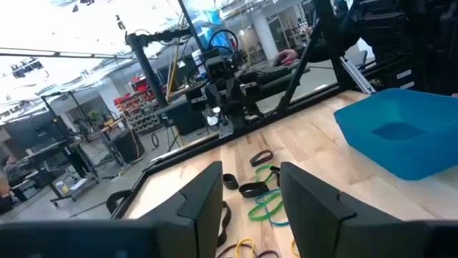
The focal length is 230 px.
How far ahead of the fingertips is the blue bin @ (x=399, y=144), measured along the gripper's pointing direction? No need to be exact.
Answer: 187 mm.
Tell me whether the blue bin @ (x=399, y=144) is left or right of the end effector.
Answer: Right.
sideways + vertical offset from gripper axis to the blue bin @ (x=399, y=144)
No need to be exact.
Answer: Right 215 mm, then down 66 mm.
